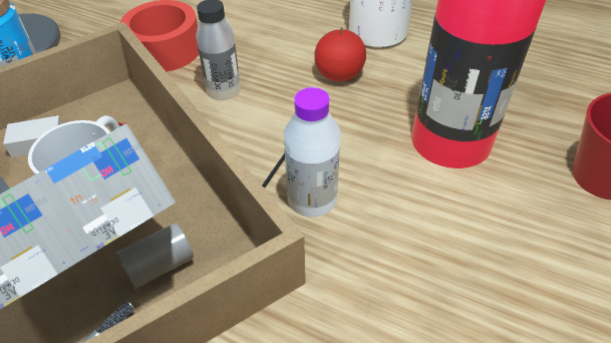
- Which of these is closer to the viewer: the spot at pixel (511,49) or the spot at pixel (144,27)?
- the spot at pixel (511,49)
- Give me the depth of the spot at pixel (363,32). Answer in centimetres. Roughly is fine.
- roughly 72 cm
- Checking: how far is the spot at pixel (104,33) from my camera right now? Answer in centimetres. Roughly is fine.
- roughly 64 cm
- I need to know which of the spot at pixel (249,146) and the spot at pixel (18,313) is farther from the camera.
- the spot at pixel (249,146)
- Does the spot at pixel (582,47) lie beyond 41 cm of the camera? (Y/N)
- Y
